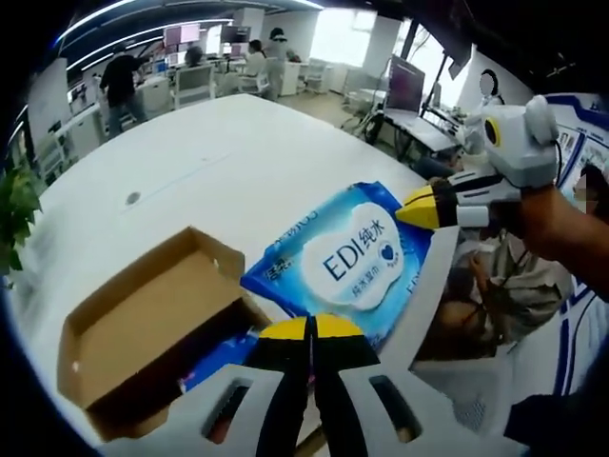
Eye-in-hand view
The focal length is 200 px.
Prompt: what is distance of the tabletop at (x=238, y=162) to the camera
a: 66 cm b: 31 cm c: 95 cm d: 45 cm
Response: d

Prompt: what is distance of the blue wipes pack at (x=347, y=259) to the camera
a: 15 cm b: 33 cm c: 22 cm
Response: a

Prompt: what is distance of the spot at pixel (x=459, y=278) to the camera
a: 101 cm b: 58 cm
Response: b

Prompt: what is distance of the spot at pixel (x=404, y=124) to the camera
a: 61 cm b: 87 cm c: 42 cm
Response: a

